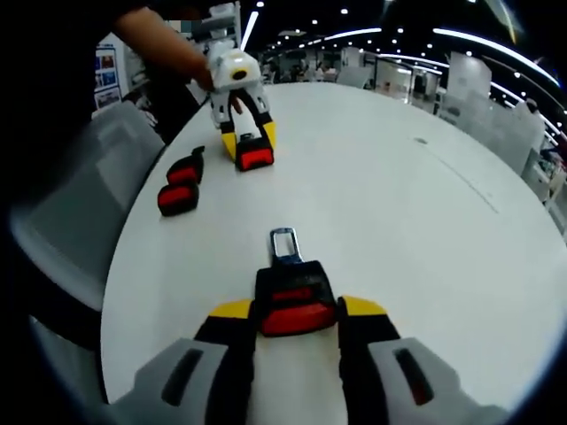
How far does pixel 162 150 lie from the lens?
376 mm

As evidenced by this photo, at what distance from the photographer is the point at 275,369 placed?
3.59 inches

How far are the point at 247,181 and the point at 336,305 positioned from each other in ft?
0.616

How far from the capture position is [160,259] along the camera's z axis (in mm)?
154

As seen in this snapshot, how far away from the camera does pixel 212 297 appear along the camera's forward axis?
0.426 ft

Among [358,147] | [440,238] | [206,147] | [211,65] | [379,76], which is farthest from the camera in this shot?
[379,76]

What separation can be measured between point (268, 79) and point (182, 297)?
5212 millimetres

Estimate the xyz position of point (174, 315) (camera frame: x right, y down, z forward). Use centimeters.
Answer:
(-9.3, 7.9, 11.5)

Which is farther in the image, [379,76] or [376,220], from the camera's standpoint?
[379,76]

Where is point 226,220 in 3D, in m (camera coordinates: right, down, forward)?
(-0.066, 0.002, 0.189)

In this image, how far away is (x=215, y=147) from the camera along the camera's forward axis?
337 millimetres

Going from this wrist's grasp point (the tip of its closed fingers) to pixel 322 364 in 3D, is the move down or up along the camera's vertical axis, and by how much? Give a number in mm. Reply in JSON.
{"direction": "down", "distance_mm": 33}

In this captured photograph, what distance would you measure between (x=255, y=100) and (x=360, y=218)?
0.247m

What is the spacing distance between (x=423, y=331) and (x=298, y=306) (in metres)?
0.103

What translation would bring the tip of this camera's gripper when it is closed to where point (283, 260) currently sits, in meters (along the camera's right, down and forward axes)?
(-0.009, -0.030, 0.009)

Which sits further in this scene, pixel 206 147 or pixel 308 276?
pixel 206 147

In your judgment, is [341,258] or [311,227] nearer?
[341,258]

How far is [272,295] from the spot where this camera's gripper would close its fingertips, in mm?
29

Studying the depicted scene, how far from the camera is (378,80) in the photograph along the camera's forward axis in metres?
4.059

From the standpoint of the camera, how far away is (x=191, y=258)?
156mm

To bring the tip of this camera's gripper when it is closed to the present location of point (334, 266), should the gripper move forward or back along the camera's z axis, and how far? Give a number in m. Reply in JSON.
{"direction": "forward", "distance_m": 0.021}

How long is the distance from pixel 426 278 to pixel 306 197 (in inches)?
5.91

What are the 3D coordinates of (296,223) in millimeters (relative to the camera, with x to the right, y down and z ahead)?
(6, 6, 181)

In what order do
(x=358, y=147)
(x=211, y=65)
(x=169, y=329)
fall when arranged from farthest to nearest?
(x=358, y=147), (x=211, y=65), (x=169, y=329)

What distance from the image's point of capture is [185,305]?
123 mm

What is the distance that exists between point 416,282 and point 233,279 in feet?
0.506

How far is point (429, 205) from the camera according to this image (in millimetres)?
190
